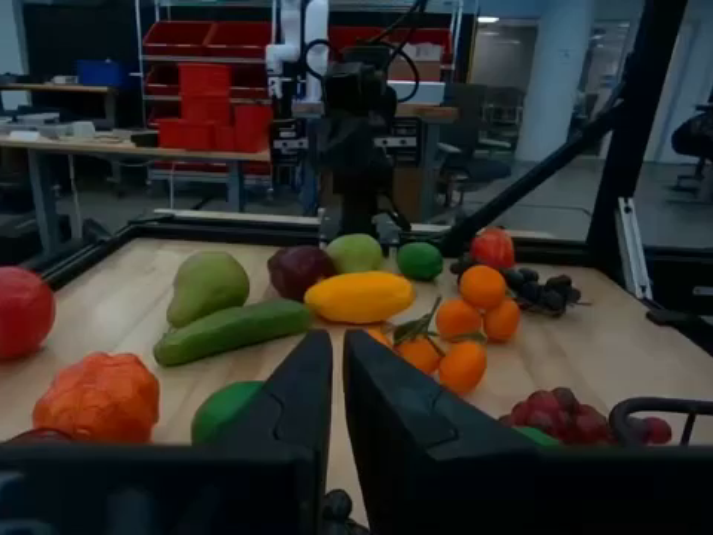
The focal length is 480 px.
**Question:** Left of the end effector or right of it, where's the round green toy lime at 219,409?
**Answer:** Left.

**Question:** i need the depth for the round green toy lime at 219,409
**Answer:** ~0.297 m.

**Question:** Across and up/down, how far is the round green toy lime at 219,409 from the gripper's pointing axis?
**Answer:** Left by 0.061 m; down by 0.126 m.

